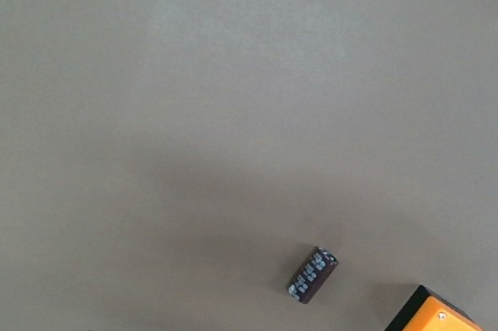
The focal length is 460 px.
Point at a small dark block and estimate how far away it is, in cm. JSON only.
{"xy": [316, 267], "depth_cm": 51.2}
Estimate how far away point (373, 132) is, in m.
0.51
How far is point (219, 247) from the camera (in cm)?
53.6
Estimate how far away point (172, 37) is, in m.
0.49
